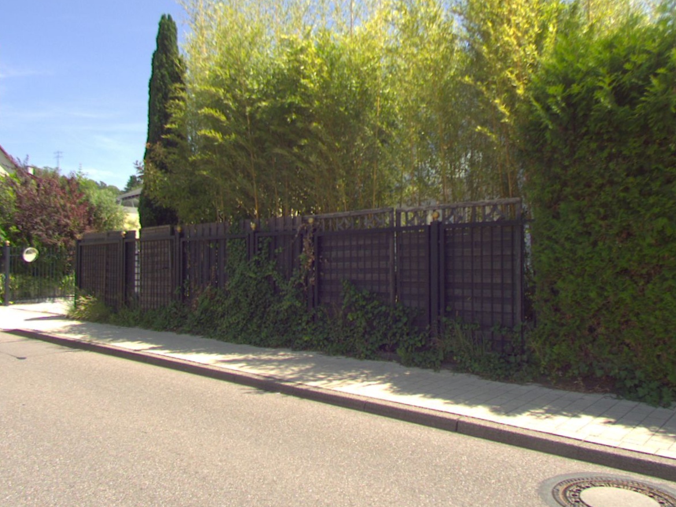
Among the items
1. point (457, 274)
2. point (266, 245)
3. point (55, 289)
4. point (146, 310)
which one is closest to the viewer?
point (457, 274)

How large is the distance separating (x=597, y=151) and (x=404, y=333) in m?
3.22

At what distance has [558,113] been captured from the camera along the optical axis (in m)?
5.90

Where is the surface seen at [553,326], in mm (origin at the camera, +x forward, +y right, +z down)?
(6187, 2276, 749)

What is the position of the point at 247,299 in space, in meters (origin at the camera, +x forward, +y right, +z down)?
(9.50, -1.50, 0.75)

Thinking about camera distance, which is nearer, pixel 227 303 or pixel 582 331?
pixel 582 331

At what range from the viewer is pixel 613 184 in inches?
227

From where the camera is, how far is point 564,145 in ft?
19.6

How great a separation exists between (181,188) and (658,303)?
26.8ft

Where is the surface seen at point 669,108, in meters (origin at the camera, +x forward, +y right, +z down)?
(5.19, 2.95, -1.25)

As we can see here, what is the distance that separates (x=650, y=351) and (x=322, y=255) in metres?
4.54

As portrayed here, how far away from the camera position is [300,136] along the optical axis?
917cm

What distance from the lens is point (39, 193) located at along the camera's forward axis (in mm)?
19184

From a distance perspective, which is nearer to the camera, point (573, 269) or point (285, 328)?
point (573, 269)

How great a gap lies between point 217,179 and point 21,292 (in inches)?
465

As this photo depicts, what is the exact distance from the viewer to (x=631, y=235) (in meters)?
5.64

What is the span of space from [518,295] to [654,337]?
1474mm

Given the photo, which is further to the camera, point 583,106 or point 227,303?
point 227,303

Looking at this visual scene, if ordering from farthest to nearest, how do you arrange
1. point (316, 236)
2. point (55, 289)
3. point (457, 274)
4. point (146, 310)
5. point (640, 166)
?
point (55, 289) → point (146, 310) → point (316, 236) → point (457, 274) → point (640, 166)

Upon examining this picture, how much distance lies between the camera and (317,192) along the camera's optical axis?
29.2 ft

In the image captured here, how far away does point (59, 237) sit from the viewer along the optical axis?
61.5 ft

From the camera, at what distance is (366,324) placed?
800cm

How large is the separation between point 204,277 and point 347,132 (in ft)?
12.6
